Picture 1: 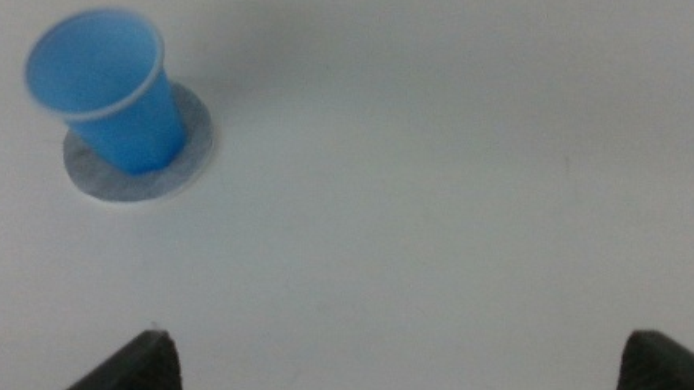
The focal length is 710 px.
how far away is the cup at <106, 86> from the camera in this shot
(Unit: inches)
15.6 inches

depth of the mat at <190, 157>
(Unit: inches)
16.6 inches

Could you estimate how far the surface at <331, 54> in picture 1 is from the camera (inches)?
18.1 inches

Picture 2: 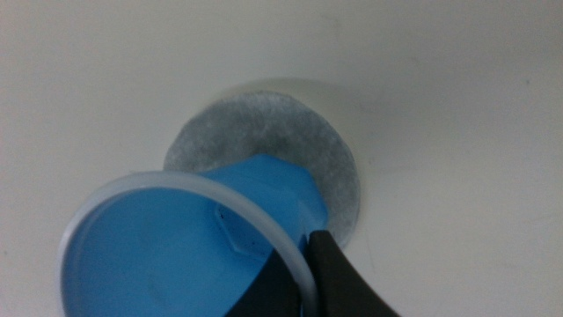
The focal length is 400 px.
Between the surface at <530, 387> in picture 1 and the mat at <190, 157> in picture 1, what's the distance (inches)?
8.9 inches

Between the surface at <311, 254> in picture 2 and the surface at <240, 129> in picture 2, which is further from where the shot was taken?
the surface at <240, 129> in picture 2

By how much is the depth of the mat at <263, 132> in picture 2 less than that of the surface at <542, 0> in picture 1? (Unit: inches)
11.6 inches

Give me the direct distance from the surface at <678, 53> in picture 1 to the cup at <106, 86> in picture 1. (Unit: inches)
13.2 inches

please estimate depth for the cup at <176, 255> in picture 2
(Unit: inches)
6.3 inches

